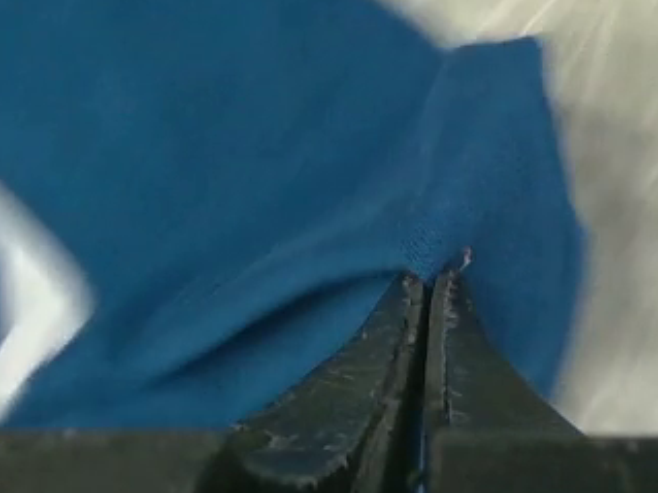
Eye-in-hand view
Prompt: What's the distance from my viewpoint to the spot at pixel <448, 304>? Use inches.
Response: 4.9

Prompt: Roughly how far is the spot at pixel <593, 304> from the spot at pixel <632, 343> in the actual scene? Use inches.
Response: 0.6

Prompt: Which object lies further away from the lens, the spot at pixel <632, 42> or the spot at pixel <31, 38>?
Response: spot at pixel <31, 38>

Prompt: Camera distance of the spot at pixel <192, 135>? Use inches.
Response: 9.5

